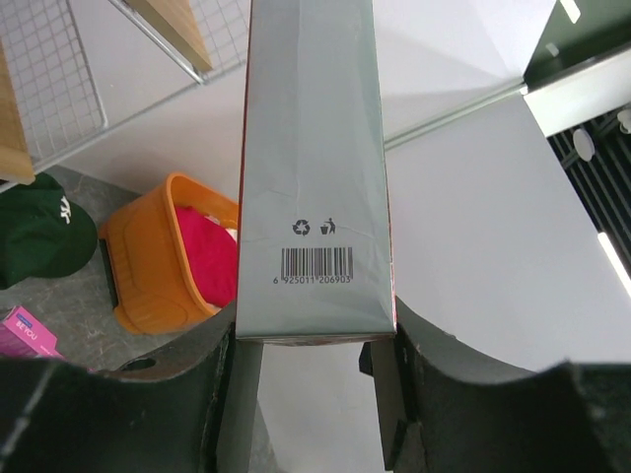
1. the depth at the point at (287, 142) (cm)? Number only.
11.0
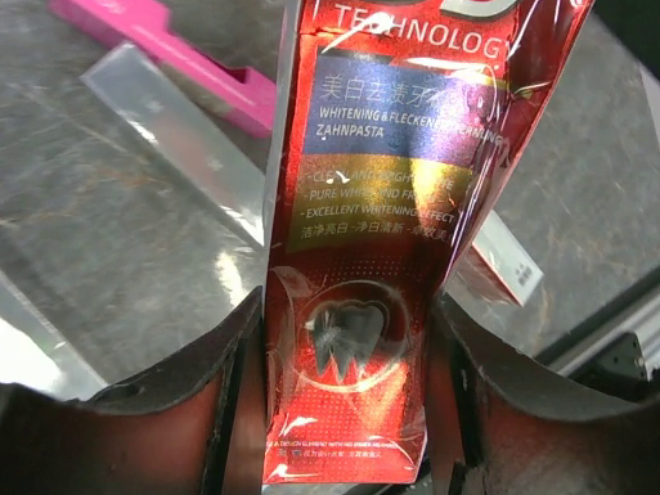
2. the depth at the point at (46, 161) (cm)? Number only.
33.5
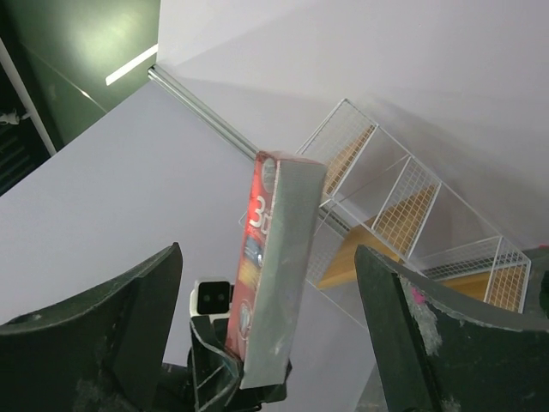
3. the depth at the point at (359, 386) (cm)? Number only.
81.3
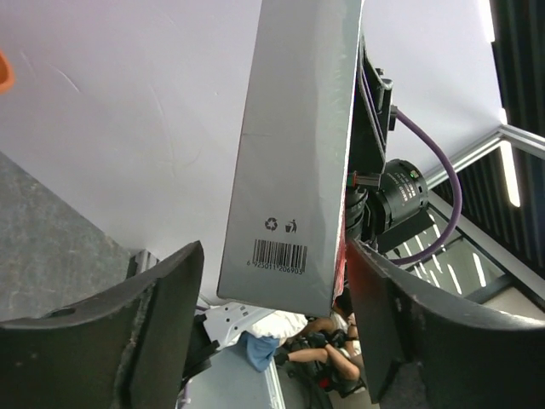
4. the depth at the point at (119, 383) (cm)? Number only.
7.1
